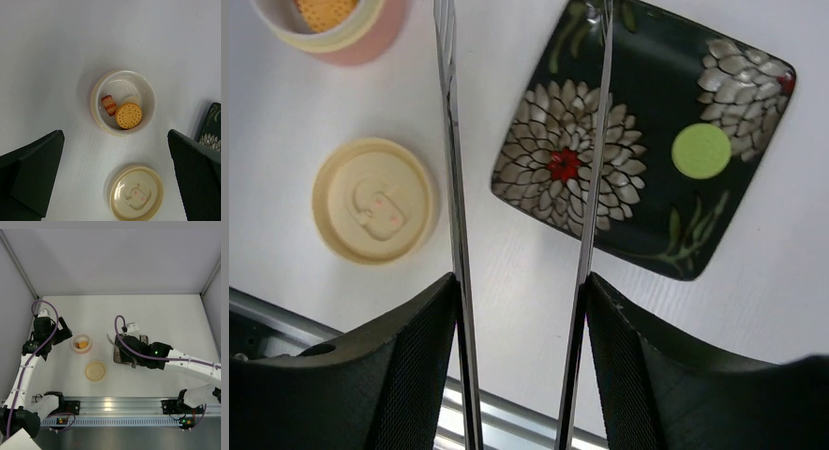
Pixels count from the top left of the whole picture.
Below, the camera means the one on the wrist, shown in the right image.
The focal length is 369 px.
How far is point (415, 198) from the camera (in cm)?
33.6
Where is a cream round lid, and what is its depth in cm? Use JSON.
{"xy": [374, 199], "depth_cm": 34.1}
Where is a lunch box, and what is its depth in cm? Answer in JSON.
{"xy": [332, 23], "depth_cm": 29.8}
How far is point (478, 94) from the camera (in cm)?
33.1
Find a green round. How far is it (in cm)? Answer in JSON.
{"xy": [701, 150], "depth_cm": 29.8}
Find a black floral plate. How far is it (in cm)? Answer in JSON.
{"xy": [642, 150], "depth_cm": 31.2}
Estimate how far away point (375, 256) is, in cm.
34.3
